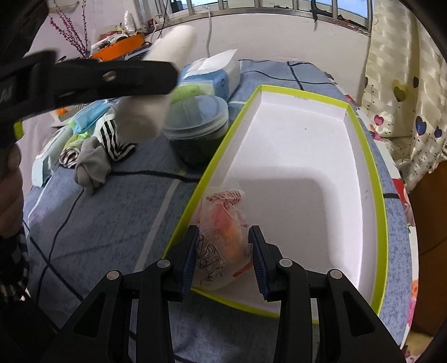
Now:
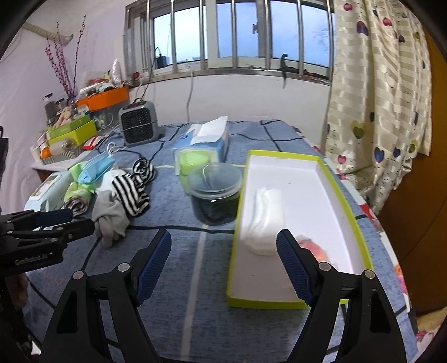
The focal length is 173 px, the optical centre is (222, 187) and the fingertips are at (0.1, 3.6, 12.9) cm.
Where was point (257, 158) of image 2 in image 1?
[270, 95]
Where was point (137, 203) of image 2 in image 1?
[118, 147]
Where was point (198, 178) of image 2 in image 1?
[175, 113]
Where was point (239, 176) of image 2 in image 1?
[223, 110]
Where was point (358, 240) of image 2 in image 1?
[379, 228]
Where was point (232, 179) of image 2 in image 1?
[211, 113]
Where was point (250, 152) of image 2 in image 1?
[260, 88]
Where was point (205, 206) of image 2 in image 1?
[179, 147]
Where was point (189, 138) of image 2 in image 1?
[185, 73]
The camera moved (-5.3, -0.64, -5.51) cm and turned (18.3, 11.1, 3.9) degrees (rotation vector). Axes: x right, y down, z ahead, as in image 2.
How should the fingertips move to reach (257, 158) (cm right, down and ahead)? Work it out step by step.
Same point in image 1: (270, 95)
Lens distortion: too large to triangulate
Depth by eye ≈ 33.6 cm
Right of the camera ≈ 7.1 cm
Down from the camera ≈ -5.7 cm
From the fingertips = (right, down, depth) - fingertips = (7.1, -5.7, 33.6) - (0.1, 3.6, 12.9) = (7.0, -9.3, 20.7) cm
Between the fingers? no
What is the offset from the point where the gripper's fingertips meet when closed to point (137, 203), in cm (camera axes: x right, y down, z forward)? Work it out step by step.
Same point in image 1: (118, 147)
Lens distortion: too large to triangulate
Depth by eye ≈ 22.5 cm
Right of the camera ≈ -12.1 cm
Down from the camera ≈ 2.3 cm
From the fingertips = (right, down, depth) - fingertips = (-12.1, 2.3, 22.5) - (0.1, 3.6, 12.9) = (-12.2, -1.3, 9.6) cm
Between the fingers? no
